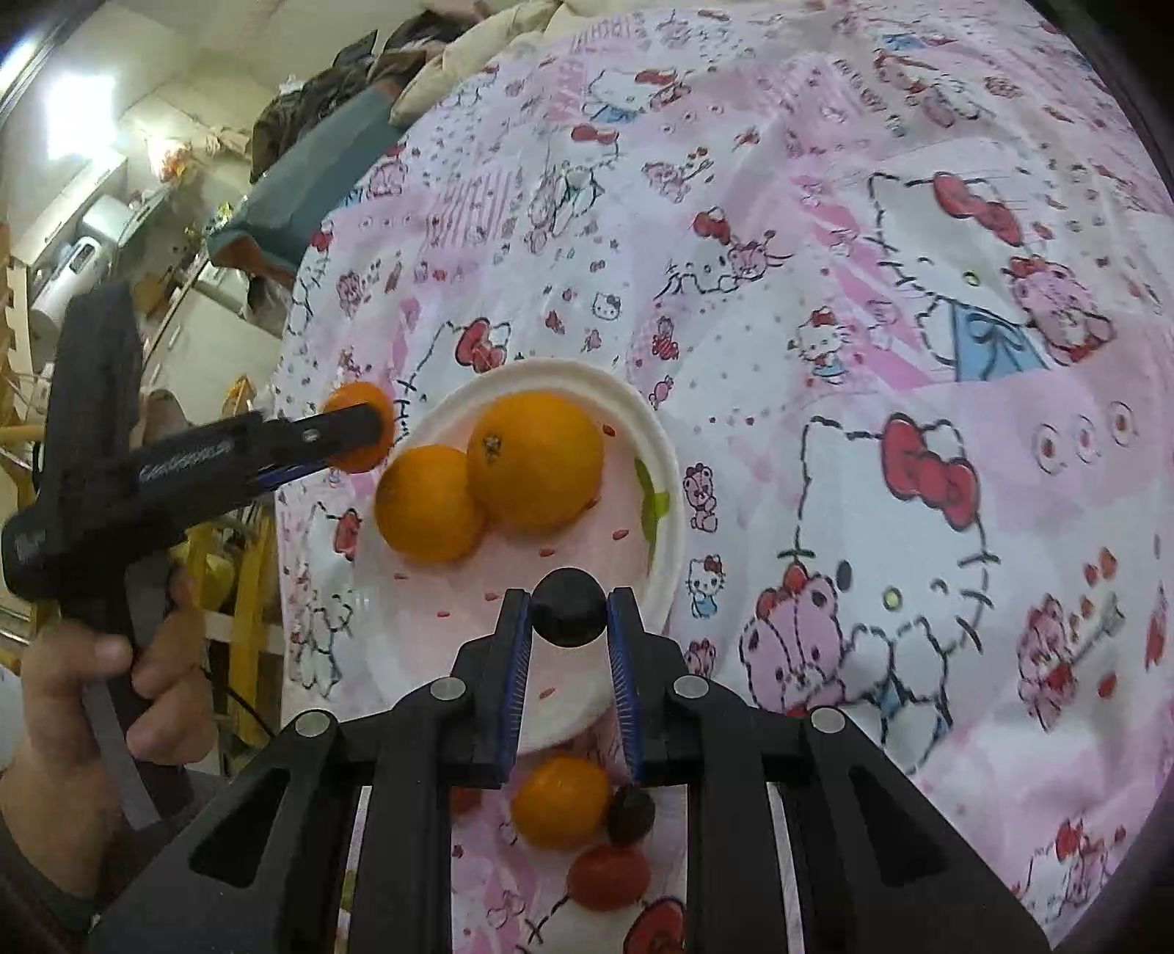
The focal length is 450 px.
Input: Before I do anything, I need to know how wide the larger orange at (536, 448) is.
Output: Best guess: 0.058 metres.
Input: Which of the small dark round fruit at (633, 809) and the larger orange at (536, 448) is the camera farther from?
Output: The larger orange is further.
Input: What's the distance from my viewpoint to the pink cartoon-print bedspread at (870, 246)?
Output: The depth is 0.159 metres.
